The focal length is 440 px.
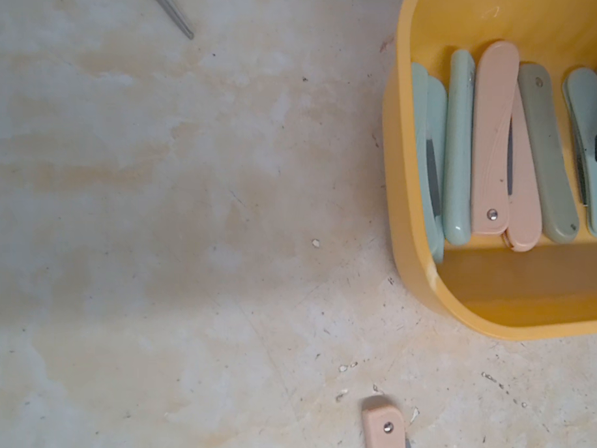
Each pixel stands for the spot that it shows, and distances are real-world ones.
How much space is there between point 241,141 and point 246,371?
0.110m

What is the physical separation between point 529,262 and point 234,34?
0.201m

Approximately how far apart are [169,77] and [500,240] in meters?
0.195

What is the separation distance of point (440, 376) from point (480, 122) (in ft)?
0.435

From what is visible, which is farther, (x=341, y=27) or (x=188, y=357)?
(x=341, y=27)

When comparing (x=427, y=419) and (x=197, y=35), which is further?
(x=197, y=35)

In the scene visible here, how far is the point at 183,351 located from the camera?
0.217 meters

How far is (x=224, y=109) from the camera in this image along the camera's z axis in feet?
0.787

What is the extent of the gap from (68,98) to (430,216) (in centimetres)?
18.2

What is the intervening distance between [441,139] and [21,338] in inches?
8.88

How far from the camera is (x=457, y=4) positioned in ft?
0.733

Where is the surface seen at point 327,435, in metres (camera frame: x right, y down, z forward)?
(0.016, 0.104, 0.217)

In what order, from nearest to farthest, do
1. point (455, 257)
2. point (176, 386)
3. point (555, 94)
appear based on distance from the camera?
point (176, 386)
point (455, 257)
point (555, 94)

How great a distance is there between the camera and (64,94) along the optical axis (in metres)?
0.232

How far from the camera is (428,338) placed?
0.765 ft

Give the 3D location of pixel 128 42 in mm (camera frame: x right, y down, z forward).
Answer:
(-80, -80, 239)

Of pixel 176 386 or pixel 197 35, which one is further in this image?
pixel 197 35

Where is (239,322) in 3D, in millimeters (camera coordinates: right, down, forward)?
(-29, 48, 223)

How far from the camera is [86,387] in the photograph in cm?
21.0

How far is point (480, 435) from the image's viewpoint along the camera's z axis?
0.225 meters

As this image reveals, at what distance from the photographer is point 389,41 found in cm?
25.9

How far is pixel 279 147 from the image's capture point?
24.0 cm

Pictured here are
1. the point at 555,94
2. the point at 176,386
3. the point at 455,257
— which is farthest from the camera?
the point at 555,94
